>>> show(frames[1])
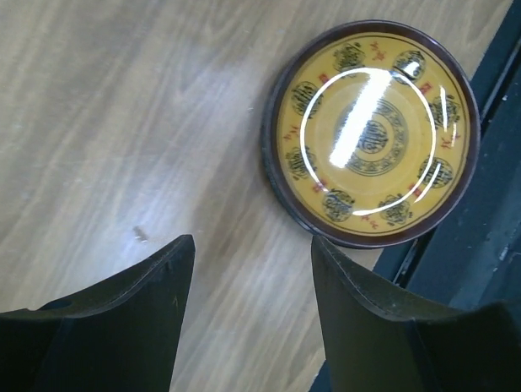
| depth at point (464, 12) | 0.251m |
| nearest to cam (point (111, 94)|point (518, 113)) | point (111, 94) |
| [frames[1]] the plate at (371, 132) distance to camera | 0.233m |
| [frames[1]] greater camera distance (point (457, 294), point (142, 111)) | point (457, 294) |
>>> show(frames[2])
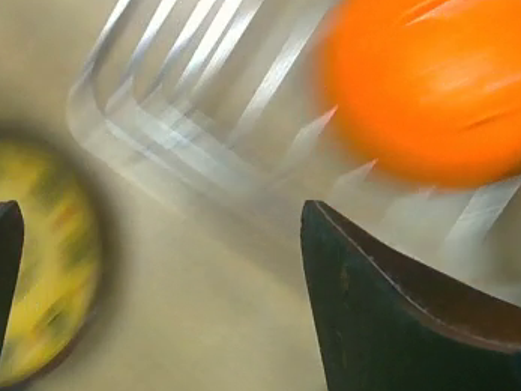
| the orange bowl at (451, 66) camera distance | 0.247m |
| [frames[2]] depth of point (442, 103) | 0.253m |
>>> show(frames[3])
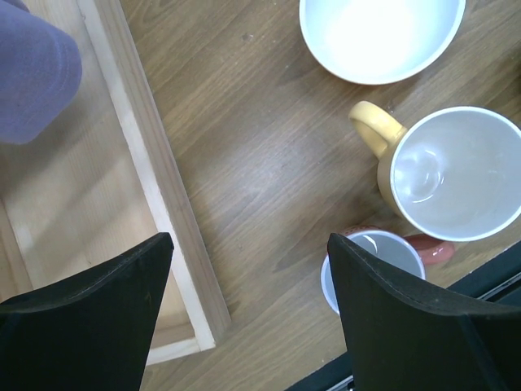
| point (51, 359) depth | 0.066m |
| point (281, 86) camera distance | 0.307m |
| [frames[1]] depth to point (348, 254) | 0.245m |
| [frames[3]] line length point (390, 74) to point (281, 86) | 0.100m |
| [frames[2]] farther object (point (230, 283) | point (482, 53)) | point (230, 283) |
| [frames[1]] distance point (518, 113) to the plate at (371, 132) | 0.137m |
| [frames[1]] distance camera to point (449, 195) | 0.232m |
